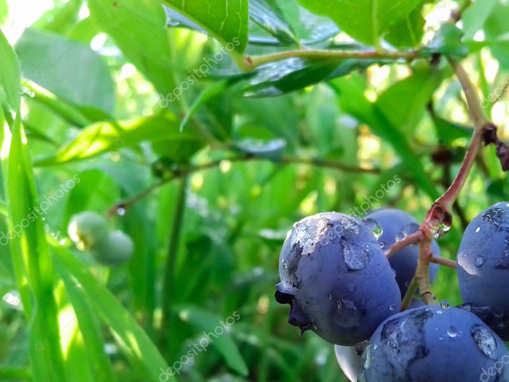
<question>Need to know if the blueberry cluster at (429, 340) is further from the camera than the twig at (235, 159). Reply YES or NO.</question>
<answer>NO.</answer>
<question>What distance is the unripe green berry at (88, 230) from the camera at?</question>
<answer>16 centimetres.</answer>
<question>So how far away from us is the blueberry at (436, 374) in this picture?</question>
<answer>9 centimetres.</answer>
<question>From this vantage point, how far off is the spot at (220, 25)?</question>
<answer>11 centimetres.</answer>
<question>Quick one: depth of the spot at (350, 259)?</question>
<answer>10 centimetres.</answer>
